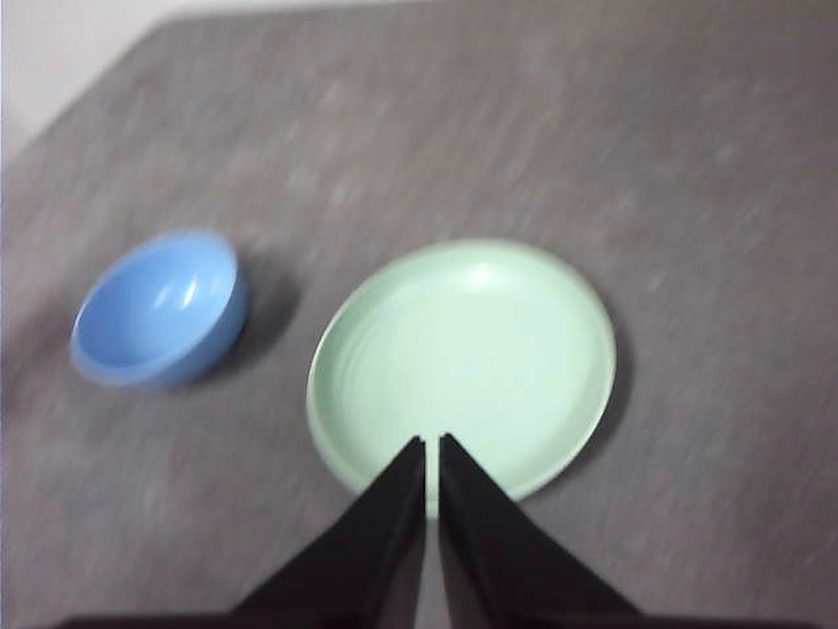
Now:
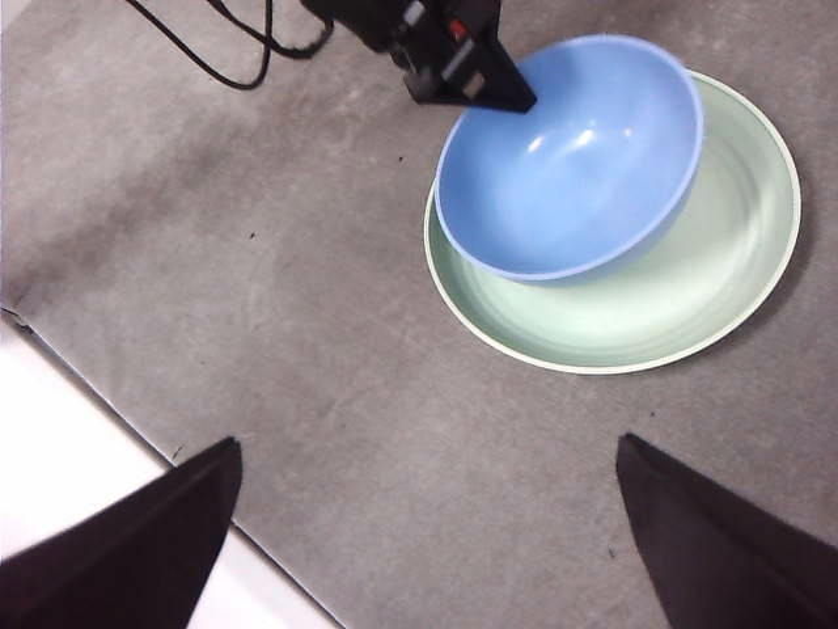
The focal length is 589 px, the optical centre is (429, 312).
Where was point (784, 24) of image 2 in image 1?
[575, 196]
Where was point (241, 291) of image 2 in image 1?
[135, 501]
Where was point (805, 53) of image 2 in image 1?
[594, 215]
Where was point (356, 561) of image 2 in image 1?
out of view
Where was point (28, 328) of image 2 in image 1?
out of view
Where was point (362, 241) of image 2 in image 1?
[253, 428]
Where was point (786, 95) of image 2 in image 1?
[586, 249]
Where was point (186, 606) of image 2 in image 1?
on the gripper
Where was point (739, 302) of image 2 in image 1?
[583, 423]
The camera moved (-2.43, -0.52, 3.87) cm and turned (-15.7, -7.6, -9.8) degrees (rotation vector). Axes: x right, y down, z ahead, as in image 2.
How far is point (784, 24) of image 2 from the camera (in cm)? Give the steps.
Match in image 1: (575, 196)
Lens distortion: small
With the camera's turn undone = (575, 196) rotated by (15.7, 7.6, 9.8) degrees = (716, 43)
Disparity in x = 716 - 784 = -68 px
Pixels from centre = 716 - 429 = 287 px
Depth = (focal length × move right - pixels from centre × move ahead) / disparity = (589 × (-2.43) - 287 × 3.87) / (-68) = (-1431.27 - 1110.69) / (-68) = -2541.96 / (-68) = 37.4 cm
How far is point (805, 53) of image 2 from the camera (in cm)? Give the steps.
Match in image 1: (594, 215)
Lens distortion: small
With the camera's turn undone = (594, 215) rotated by (15.7, 7.6, 9.8) degrees = (732, 70)
Disparity in x = 732 - 805 = -73 px
Pixels from centre = 732 - 429 = 303 px
Depth = (focal length × move right - pixels from centre × move ahead) / disparity = (589 × (-2.43) - 303 × 3.87) / (-73) = (-1431.27 - 1172.61) / (-73) = -2603.88 / (-73) = 35.7 cm
